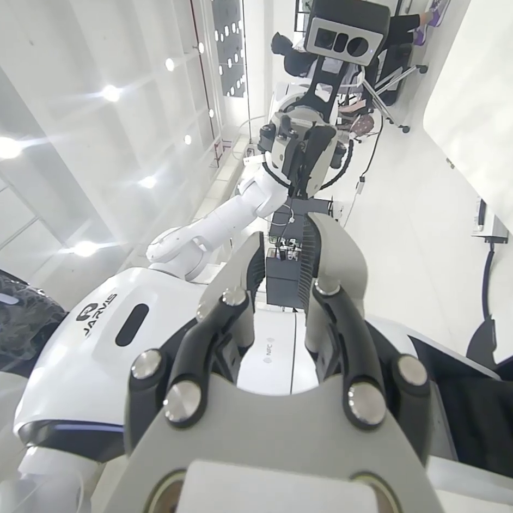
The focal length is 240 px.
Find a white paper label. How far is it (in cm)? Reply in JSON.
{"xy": [222, 499], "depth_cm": 4.5}
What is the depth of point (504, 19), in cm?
37.2
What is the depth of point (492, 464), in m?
0.47
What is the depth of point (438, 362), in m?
0.56
